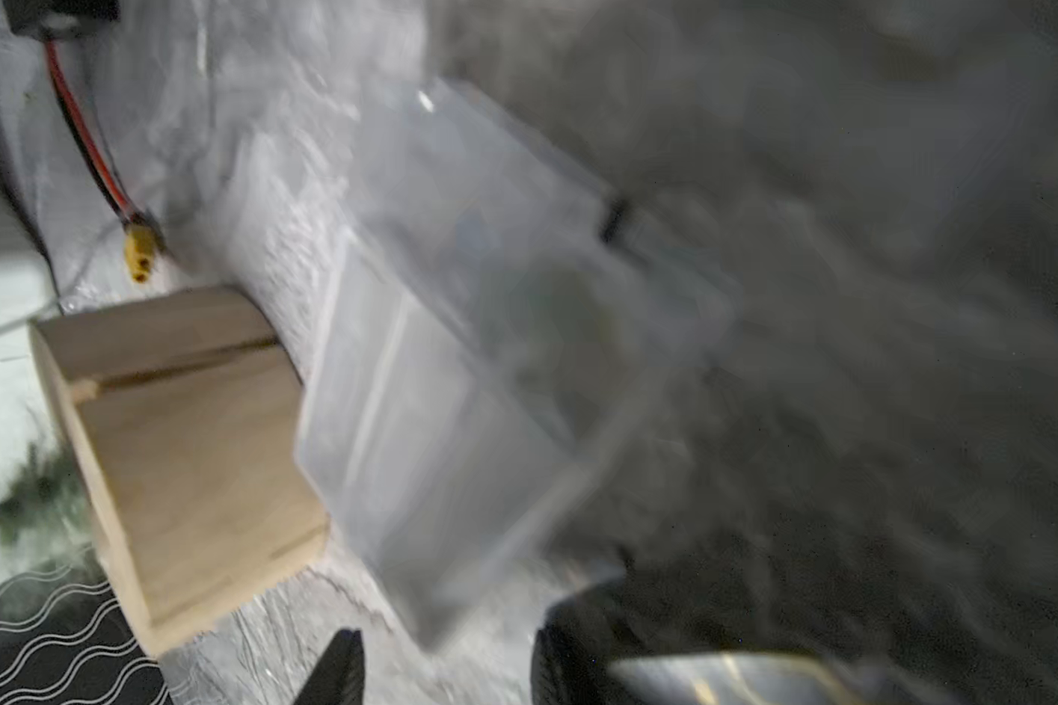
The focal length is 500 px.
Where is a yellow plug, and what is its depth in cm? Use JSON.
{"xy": [138, 233], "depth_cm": 18.8}
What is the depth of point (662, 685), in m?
0.077
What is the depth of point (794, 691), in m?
0.062
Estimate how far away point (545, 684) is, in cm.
8.7
